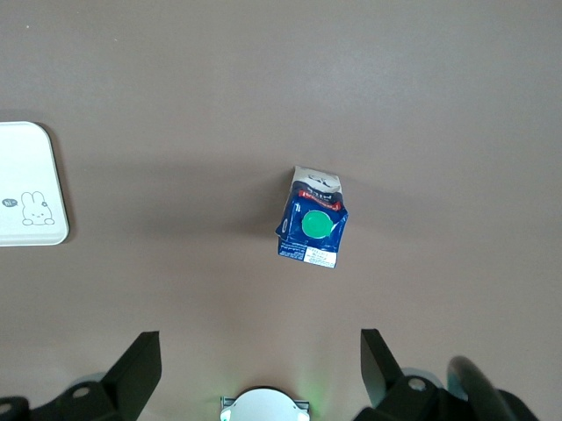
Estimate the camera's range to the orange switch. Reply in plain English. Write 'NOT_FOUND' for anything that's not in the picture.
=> NOT_FOUND
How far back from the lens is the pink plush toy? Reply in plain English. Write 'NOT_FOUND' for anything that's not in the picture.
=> NOT_FOUND
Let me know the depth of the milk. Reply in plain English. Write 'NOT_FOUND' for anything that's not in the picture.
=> Seen from the camera, the milk lies at a depth of 39.4 centimeters.
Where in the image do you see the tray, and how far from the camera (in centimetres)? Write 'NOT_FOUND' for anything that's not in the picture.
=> [26, 197], 60.2 centimeters
